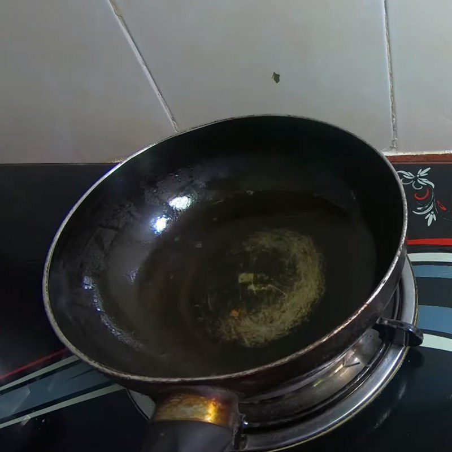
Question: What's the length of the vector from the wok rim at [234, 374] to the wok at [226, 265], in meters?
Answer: about 0.170 metres

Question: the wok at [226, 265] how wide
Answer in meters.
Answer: about 0.287 metres

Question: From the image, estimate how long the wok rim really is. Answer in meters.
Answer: about 0.231 metres

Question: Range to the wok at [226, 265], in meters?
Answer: about 0.622 metres

